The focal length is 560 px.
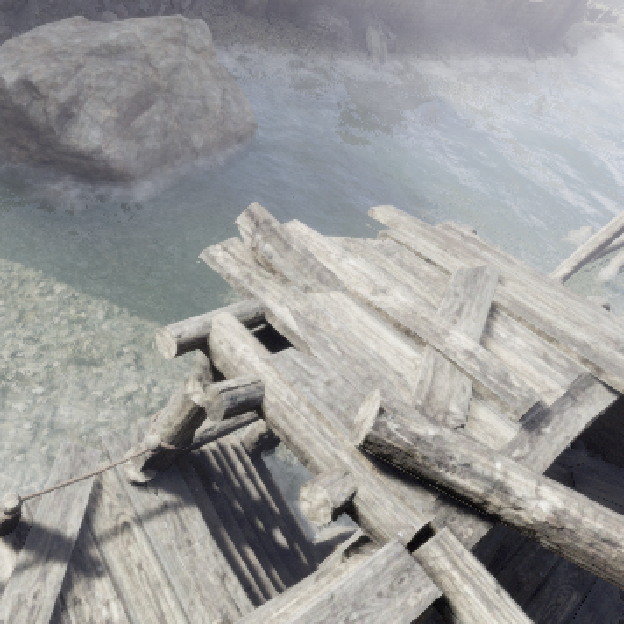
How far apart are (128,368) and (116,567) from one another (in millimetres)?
5123

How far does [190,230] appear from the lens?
1433cm

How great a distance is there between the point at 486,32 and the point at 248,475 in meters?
36.4

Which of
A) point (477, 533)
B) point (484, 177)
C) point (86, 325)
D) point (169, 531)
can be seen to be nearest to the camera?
point (477, 533)

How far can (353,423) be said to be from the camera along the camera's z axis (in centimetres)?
471

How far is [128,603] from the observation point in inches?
235

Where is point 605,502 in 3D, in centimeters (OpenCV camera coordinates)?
(531, 337, 1214)

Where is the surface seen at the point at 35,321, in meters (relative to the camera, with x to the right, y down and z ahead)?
(-5.44, 0.19, 10.52)

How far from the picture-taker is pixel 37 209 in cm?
1236

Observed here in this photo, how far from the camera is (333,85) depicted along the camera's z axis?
23957 millimetres

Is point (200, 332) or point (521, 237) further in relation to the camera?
point (521, 237)

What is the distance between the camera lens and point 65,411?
9623 mm

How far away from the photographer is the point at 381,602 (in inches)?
149

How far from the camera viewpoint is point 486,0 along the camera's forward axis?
34.2 meters

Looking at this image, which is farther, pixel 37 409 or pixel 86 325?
pixel 86 325

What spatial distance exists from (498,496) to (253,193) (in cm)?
1363

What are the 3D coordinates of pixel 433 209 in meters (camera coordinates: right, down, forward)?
(4.23, -3.79, 20.61)

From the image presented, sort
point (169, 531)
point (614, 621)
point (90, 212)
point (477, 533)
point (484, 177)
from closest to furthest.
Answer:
point (477, 533), point (169, 531), point (614, 621), point (90, 212), point (484, 177)

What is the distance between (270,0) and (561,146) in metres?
17.1

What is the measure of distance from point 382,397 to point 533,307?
10.9 feet

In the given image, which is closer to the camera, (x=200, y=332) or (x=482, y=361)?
(x=200, y=332)

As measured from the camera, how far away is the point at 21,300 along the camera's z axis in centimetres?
1067

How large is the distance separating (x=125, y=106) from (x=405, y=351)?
35.3 ft
